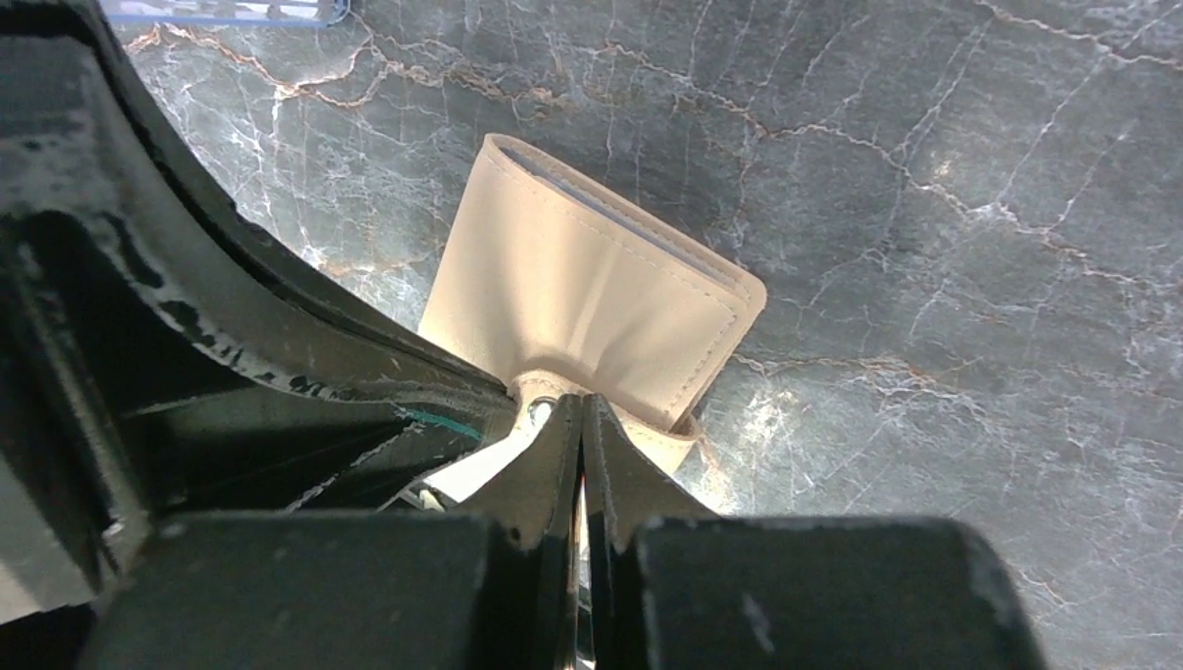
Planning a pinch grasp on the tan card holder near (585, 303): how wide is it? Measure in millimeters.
Approximately 53 millimeters.
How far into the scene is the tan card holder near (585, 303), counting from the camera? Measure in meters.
Approximately 0.145 meters.
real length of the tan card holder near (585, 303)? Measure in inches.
Approximately 3.0 inches.
